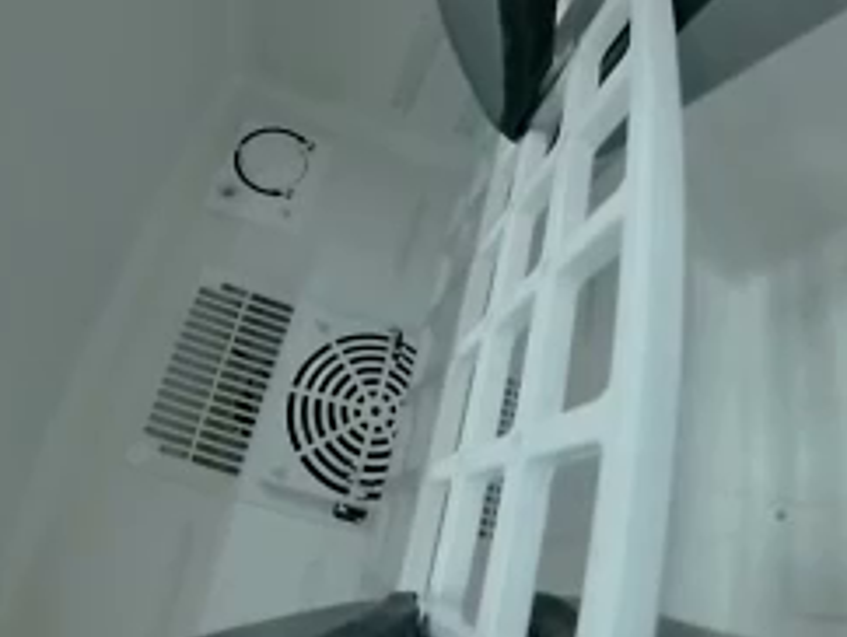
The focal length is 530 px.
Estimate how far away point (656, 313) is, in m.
0.081
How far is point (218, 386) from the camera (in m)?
0.238
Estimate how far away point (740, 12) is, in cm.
9.2
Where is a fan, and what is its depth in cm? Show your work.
Position in the image: (355, 421)
Edge pixels: (322, 487), (363, 335)
Size in pixels = √((363 - 322)² + (487 - 335)²) = 157 px
True size ≈ 7.8 cm
Depth = focal length · true size / size in pixels = 530 · 7.8 / 157 = 26.3 cm
